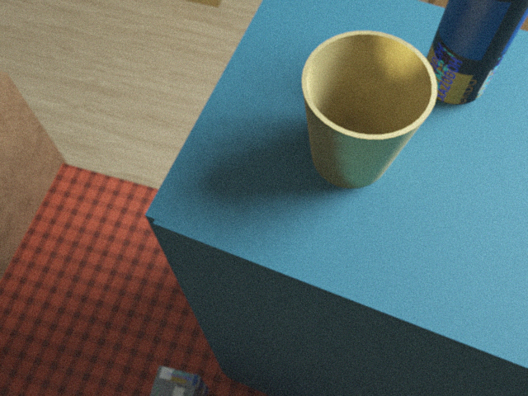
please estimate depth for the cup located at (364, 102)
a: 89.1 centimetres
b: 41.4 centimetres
b

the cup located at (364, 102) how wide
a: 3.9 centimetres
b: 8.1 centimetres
b

